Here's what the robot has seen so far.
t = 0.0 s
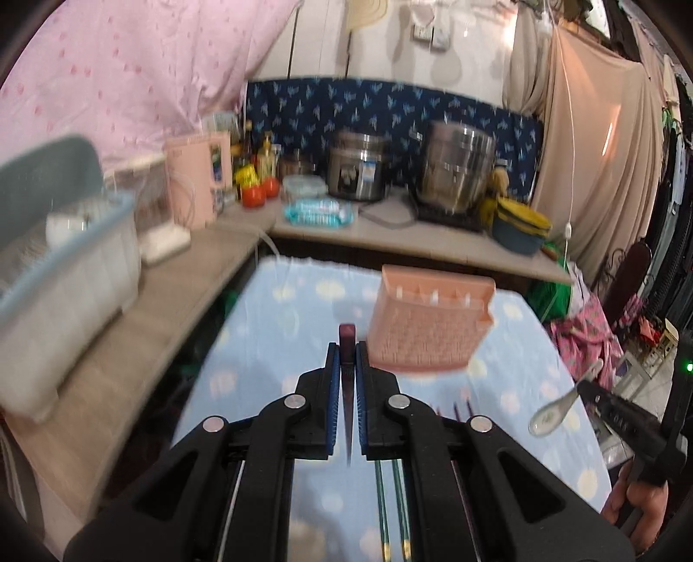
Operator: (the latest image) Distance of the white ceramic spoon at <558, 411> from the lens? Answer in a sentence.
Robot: It's 0.322 metres away.
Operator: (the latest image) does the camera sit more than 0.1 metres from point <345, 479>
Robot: yes
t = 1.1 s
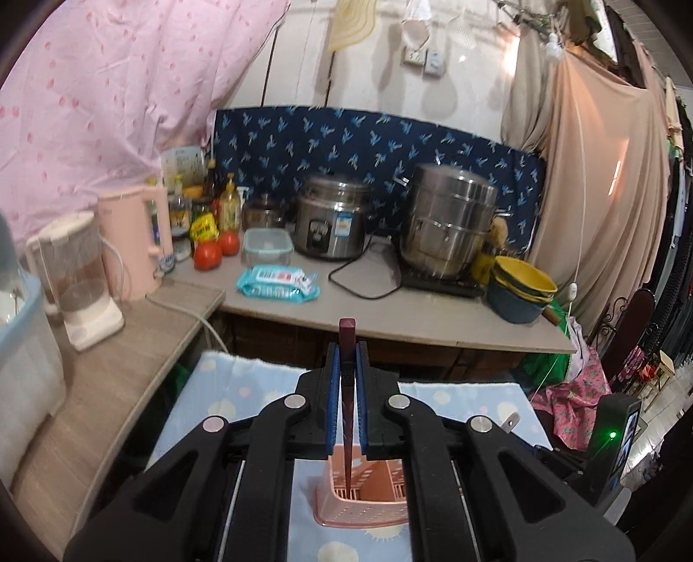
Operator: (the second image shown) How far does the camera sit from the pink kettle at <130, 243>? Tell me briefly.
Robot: 0.416 metres, roughly.
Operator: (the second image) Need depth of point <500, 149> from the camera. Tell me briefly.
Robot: Around 0.880 metres.
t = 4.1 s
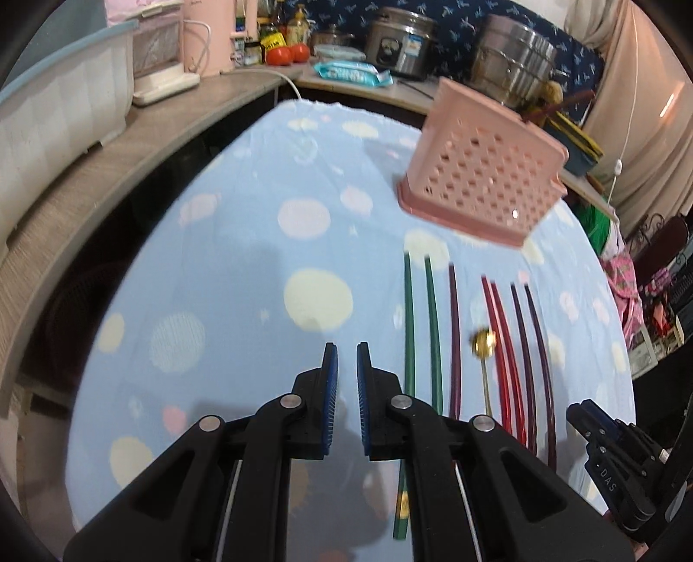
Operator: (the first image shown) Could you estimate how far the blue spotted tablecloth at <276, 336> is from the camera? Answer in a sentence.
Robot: That's 0.416 metres.
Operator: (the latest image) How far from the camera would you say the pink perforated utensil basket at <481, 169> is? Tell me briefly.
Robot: Estimated at 0.220 metres.
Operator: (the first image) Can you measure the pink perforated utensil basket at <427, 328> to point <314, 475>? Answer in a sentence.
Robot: I get 0.238 metres.
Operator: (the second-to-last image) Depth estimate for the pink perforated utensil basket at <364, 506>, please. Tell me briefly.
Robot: Maybe 0.170 metres.
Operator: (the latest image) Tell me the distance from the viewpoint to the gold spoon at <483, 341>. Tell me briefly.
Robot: About 0.197 metres.
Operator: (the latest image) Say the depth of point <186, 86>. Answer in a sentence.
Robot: It's about 0.338 metres away.
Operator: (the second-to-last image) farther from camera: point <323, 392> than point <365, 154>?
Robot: no
